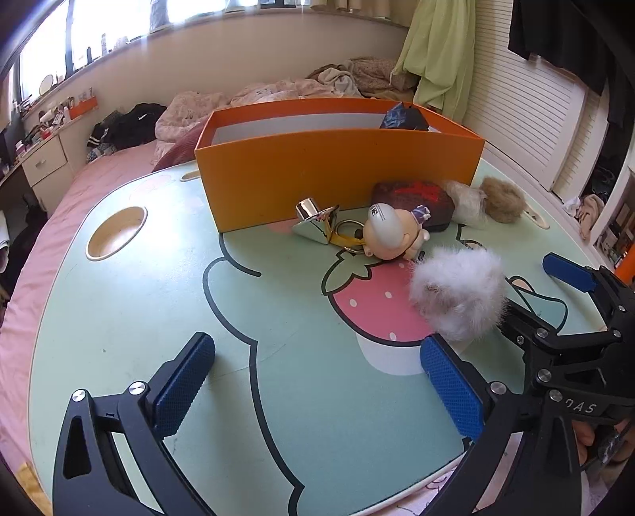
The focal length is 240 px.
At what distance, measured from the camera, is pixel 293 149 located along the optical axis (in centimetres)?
13.9

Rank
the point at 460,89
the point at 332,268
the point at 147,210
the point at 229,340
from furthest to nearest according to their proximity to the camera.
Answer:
the point at 460,89
the point at 147,210
the point at 332,268
the point at 229,340

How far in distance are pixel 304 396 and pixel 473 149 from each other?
0.756 ft

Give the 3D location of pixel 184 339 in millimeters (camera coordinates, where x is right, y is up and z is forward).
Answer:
(-72, -40, 115)

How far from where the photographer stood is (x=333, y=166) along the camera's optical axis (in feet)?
0.51

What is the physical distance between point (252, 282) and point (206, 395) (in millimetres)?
71

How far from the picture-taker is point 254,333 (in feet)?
0.40

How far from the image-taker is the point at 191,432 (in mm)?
83

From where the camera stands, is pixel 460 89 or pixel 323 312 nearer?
pixel 323 312

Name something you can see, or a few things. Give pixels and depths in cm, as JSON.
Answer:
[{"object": "green cartoon lap table", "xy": [158, 298], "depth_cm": 13.3}, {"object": "orange box", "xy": [337, 174], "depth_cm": 16.1}, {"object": "dark red pouch", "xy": [417, 198], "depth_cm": 15.9}, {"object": "white fur pompom", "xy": [460, 293], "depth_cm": 9.0}]

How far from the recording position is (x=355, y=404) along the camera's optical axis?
0.317 ft

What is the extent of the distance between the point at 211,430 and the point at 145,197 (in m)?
0.25

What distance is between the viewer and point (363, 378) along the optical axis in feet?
0.34

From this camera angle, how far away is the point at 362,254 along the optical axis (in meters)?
0.16

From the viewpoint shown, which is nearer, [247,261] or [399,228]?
[399,228]

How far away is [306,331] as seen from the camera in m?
0.12

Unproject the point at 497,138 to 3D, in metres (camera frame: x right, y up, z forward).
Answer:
(0.742, 0.521, 0.687)

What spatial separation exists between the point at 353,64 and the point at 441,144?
1.21 meters
